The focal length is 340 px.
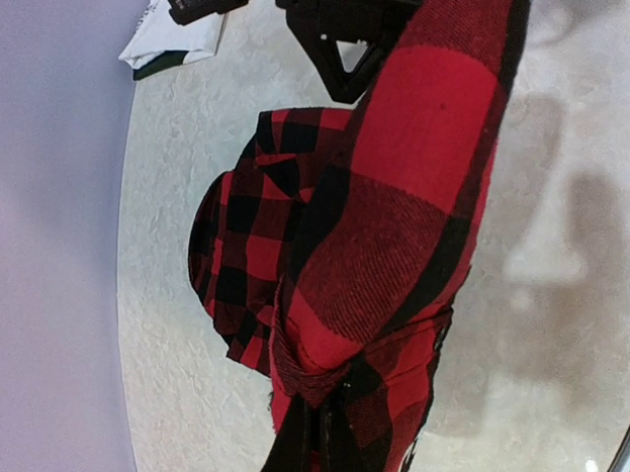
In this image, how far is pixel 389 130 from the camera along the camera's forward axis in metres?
0.076

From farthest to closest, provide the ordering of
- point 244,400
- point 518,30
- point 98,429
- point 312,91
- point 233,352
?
point 98,429 → point 244,400 → point 233,352 → point 312,91 → point 518,30

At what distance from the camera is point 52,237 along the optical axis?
431mm

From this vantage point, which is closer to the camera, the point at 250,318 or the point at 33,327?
the point at 250,318

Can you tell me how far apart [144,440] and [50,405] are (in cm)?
18.9

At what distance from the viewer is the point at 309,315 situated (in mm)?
83

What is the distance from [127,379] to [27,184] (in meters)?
0.376

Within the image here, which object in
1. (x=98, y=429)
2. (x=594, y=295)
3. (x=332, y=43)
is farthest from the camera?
(x=98, y=429)

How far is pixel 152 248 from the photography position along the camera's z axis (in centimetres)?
46.1

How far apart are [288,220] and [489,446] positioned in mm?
278

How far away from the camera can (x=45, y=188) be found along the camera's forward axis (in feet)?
1.346

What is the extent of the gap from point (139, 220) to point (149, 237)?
0.126ft

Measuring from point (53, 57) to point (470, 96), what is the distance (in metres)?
0.583

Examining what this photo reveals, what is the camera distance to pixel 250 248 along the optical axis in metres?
0.334

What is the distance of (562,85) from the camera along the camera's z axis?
0.205 meters

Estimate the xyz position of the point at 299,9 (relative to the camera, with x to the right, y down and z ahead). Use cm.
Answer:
(-0.6, -9.3, 12.0)

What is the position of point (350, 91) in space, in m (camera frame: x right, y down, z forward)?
(0.022, -0.090, 0.201)

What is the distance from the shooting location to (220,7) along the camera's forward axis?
0.149 meters

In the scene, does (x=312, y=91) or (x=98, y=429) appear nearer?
(x=312, y=91)

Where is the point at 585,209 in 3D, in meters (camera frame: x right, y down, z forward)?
(0.202, -0.019, 0.203)

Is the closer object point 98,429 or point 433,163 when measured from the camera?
point 433,163

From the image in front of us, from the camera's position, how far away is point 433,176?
73mm

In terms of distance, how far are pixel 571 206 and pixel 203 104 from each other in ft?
1.352
